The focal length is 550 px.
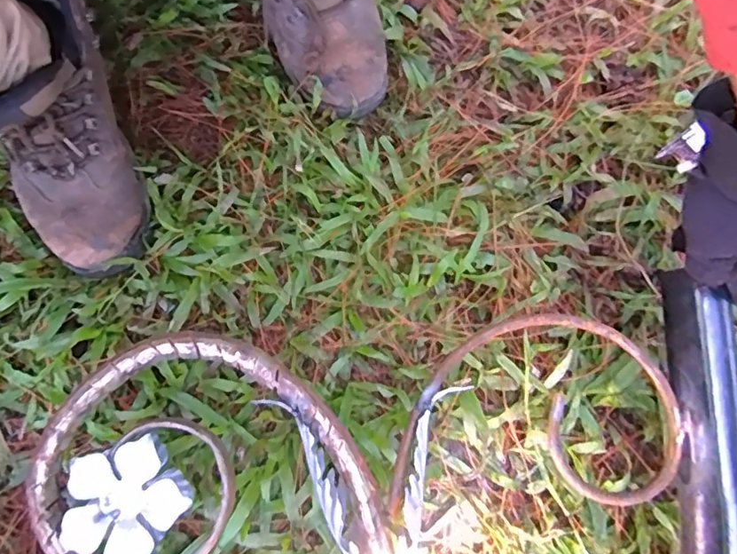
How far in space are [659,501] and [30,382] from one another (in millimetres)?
528

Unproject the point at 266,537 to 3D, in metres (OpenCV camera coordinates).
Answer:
(-0.082, 0.206, 0.442)

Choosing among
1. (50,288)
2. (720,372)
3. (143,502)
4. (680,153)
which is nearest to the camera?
(143,502)

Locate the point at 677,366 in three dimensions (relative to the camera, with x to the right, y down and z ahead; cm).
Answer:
(22.7, 6.5, 42.7)

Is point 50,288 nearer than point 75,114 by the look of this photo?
No

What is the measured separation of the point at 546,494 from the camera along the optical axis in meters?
0.477

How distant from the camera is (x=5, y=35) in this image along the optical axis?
35.7 centimetres

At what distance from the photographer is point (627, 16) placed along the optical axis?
589mm

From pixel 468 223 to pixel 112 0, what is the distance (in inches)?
17.01

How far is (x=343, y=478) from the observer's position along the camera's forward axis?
1.273 feet

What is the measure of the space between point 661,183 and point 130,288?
519 millimetres

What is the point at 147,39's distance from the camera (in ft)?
1.756

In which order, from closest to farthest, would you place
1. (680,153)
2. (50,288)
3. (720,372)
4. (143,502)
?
(143,502)
(720,372)
(50,288)
(680,153)

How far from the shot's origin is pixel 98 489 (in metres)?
0.357

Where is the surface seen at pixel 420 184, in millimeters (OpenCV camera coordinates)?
(51, -94, 547)

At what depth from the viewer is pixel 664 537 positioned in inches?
18.95

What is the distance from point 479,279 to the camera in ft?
1.667

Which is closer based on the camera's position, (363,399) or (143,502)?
(143,502)

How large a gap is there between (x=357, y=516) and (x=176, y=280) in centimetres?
25.1

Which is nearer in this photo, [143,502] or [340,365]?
[143,502]

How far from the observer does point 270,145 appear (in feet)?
1.726

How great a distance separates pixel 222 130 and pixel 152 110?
7.8cm

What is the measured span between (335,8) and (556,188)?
27.5cm
